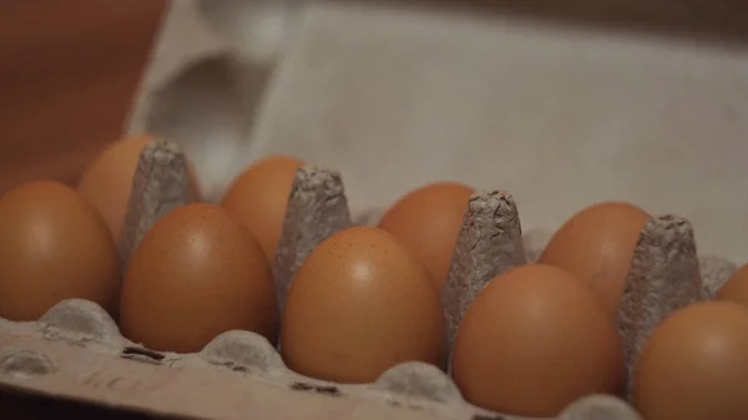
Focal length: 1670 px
For the brown egg seen at <536, 344>, is its width over 24 millimeters? Yes or no?
yes
